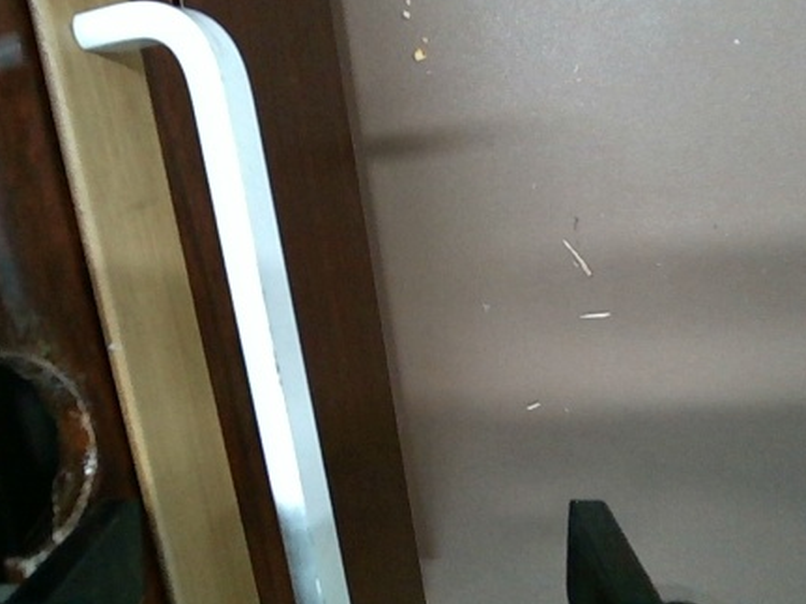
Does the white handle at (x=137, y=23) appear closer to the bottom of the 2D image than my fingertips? no
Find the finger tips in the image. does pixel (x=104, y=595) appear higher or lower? lower
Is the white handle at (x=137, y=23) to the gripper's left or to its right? left
